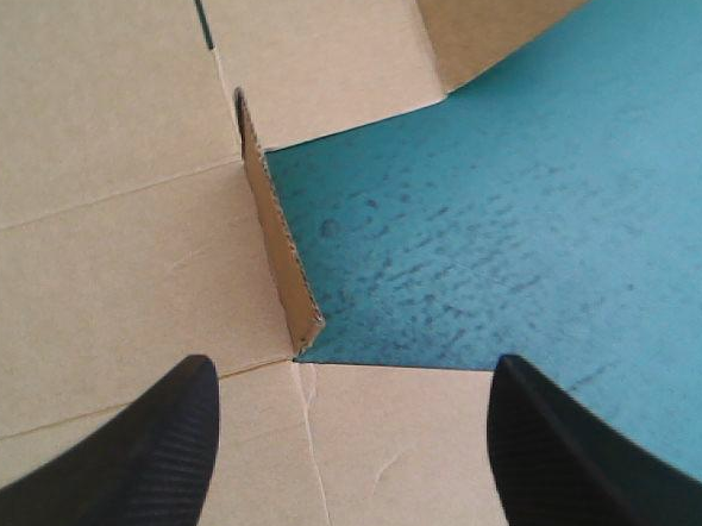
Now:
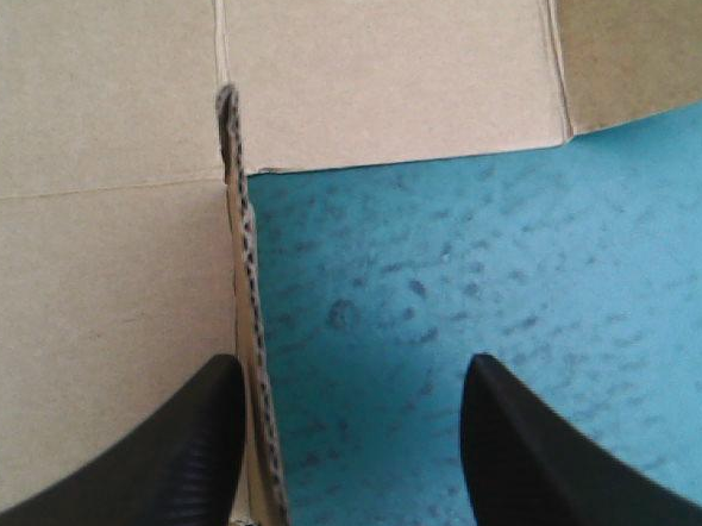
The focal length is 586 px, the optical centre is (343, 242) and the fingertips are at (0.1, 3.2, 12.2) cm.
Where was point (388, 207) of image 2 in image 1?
[344, 158]
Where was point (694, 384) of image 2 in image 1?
[550, 229]
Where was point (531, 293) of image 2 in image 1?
[440, 193]
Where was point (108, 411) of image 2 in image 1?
[198, 308]
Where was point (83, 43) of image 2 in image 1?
[140, 96]
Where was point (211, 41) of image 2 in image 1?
[217, 80]
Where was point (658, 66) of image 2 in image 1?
[481, 41]
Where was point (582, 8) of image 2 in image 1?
[436, 17]
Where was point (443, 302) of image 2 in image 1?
[388, 209]
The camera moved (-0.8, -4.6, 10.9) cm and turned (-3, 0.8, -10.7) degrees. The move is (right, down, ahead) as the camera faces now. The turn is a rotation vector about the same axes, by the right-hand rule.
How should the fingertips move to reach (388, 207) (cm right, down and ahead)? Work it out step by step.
In image 1: (344, 158)
Lens distortion: small
Without the rotation = (344, 158) rotated by (3, -0.8, 10.7) degrees = (354, 128)
Shift in y = 128 - 207 = -79 px
Pixels from centre = 128 - 242 = -114 px
Depth = (focal length * move down - pixels from centre * move ahead) / shift = (586 * (-4.6) - (-114) * 10.9) / (-79) = (-2695.6 - (-1242.6)) / (-79) = -1453 / (-79) = 18.4 cm
Right of the camera = (x - centre x) * depth / focal length = (388 - 343) * 18.4 / 586 = 1.4 cm
Down from the camera = (y - centre y) * depth / focal length = (207 - 242) * 18.4 / 586 = -1.1 cm
From the fingertips = (right, down, depth) - fingertips = (1.4, -1.1, 18.4) - (0.1, 3.2, 12.2) = (1.3, -4.3, 6.2) cm
Between the fingers? no
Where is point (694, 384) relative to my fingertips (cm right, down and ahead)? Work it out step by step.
In image 1: (550, 229)
Lens distortion: small
Without the rotation = (550, 229) rotated by (3, -0.8, 10.7) degrees = (543, 236)
Shift in x = 543 - 694 = -151 px
Pixels from centre = 543 - 343 = 200 px
Depth = (focal length * move right - pixels from centre * move ahead) / shift = (586 * (-0.8) - 200 * 10.9) / (-151) = (-468.8 - 2180) / (-151) = -2648.8 / (-151) = 17.5 cm
Right of the camera ~ 10.3 cm
Down from the camera ~ 4.2 cm
From the fingertips = (right, down, depth) - fingertips = (10.3, 4.2, 17.5) - (0.1, 3.2, 12.2) = (10.2, 1.0, 5.3) cm
Between the fingers? no
